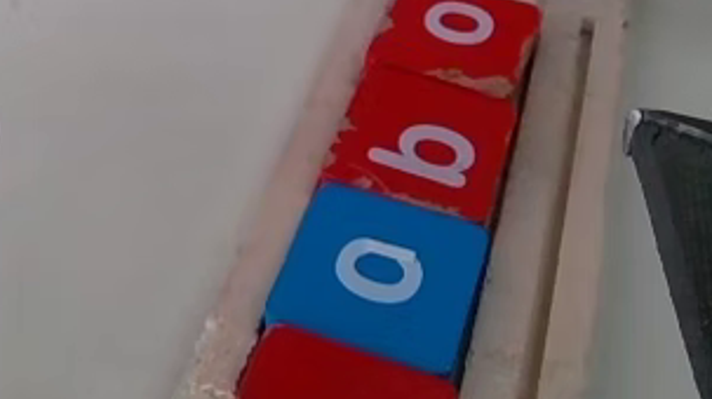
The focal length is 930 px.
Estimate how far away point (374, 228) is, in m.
0.167
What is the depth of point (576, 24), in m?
0.220
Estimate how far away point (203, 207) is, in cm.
18.7
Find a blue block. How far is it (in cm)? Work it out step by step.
Pixel: (381, 275)
Edge pixels: (290, 250), (475, 304)
Apparent span = √((475 − 290)² + (304 − 250)²) = 193 px
Actual span ≈ 3.2 cm
Depth = focal length × actual span / apparent span = 930 × 3.2 / 193 = 15.4 cm
